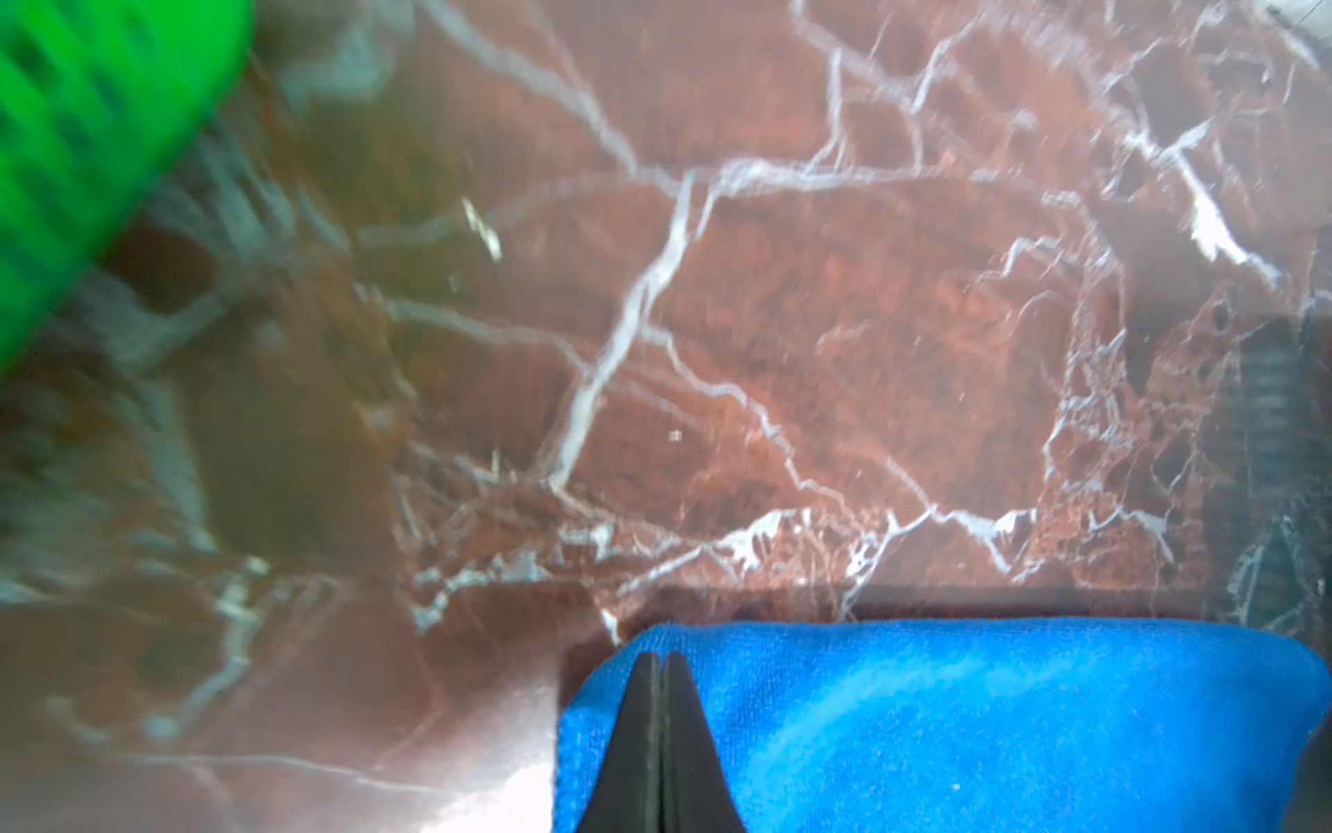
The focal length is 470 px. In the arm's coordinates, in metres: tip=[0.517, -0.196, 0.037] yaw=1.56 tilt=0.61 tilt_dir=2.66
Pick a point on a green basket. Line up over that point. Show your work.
Green basket: pixel (118, 73)
Spot straight below the gripper: (631, 641)
Offset right in the image ≈ -0.084 m
Offset up in the image ≈ 0.094 m
Image right, in the arm's axes = (cos(yaw), sin(yaw)) = (cos(1.56), sin(1.56)) = (0.011, 1.000)
Image up, in the arm's axes = (-sin(yaw), cos(yaw)) = (-1.000, 0.011)
Move = offset right * image right + offset up * image up = -0.084 * (0.011, 1.000) + 0.094 * (-1.000, 0.011) = (-0.095, -0.083) m
Goal = tip + move = (0.517, -0.196) + (-0.095, -0.083) = (0.422, -0.279) m
Distance to move = sqrt((-0.095)^2 + (-0.083)^2) = 0.126 m
Lined up already (within 0.02 m)? 0.126 >= 0.02, so no
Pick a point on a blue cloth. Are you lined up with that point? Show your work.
Blue cloth: pixel (1029, 724)
Spot straight below the gripper: (631, 641)
Offset right in the image ≈ 0.131 m
Offset up in the image ≈ -0.039 m
Image right, in the arm's axes = (cos(yaw), sin(yaw)) = (cos(1.56), sin(1.56)) = (0.011, 1.000)
Image up, in the arm's axes = (-sin(yaw), cos(yaw)) = (-1.000, 0.011)
Move = offset right * image right + offset up * image up = 0.131 * (0.011, 1.000) + (-0.039) * (-1.000, 0.011) = (0.040, 0.131) m
Goal = tip + move = (0.517, -0.196) + (0.040, 0.131) = (0.557, -0.065) m
Distance to move = sqrt(0.040^2 + 0.131^2) = 0.137 m
Lined up (within 0.02 m)? 0.137 >= 0.02, so no
